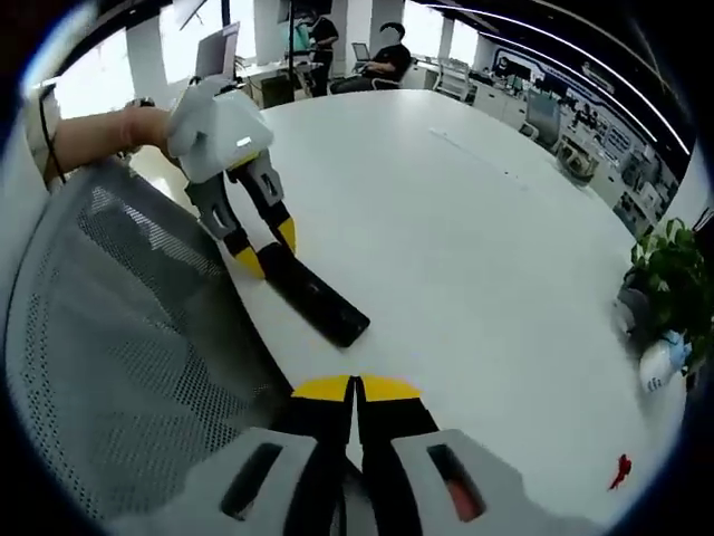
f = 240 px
Is the spot at pixel <373, 84> or the spot at pixel <480, 356> the nearer one?
spot at pixel <480, 356>

depth of the spot at pixel <457, 288>
In inches, please. Digits only.
10.4

checking depth order, the spot at pixel <449, 249> or the spot at pixel <497, 99> nearer the camera?
spot at pixel <449, 249>

What distance separates the spot at pixel <480, 356> from the spot at pixel <373, 84> (inches)? Digits only.
88.5

what depth is the spot at pixel <491, 130> at
In inches, please. Digits only.
25.3

Estimate depth: the spot at pixel <444, 380>. In inches, please. Digits only.
8.0

Taking depth into account, what's the distance between the spot at pixel <497, 99> and the spot at pixel <457, 288> (inches)? Digits only.
107.3

